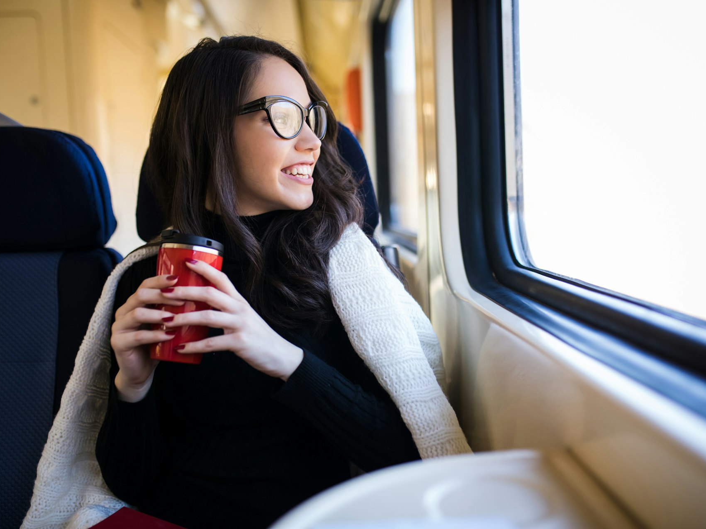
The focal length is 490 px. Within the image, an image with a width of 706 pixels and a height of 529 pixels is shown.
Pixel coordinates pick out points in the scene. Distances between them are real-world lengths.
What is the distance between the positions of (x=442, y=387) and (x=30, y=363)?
92 cm

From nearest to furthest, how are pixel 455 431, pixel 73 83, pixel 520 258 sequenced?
pixel 455 431
pixel 520 258
pixel 73 83

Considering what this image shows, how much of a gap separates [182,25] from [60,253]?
13.2 feet

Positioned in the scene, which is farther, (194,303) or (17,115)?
(17,115)

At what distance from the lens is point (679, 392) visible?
43 centimetres

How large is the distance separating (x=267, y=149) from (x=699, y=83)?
26.8 inches

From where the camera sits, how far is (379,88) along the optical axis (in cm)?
292

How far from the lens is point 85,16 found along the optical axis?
3082 mm

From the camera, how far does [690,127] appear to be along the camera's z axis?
576 mm

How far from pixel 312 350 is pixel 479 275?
42 cm

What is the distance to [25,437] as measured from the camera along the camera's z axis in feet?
3.57

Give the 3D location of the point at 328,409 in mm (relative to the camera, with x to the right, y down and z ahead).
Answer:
(-38, 229, 775)

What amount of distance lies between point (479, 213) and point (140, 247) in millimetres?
748

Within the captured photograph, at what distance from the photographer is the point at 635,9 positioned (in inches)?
26.6

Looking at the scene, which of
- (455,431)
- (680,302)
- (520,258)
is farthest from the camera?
(520,258)

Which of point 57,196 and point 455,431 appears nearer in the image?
point 455,431

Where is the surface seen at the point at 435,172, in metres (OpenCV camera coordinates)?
(0.20, -0.22, 1.16)

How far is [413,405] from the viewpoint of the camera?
82 cm

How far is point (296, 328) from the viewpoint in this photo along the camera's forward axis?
3.06 ft

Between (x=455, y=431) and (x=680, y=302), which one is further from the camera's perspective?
(x=455, y=431)

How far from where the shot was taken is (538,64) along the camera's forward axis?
0.99 metres

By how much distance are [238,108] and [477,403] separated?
719 millimetres

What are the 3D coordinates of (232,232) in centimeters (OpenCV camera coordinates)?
(-23, -6, 96)
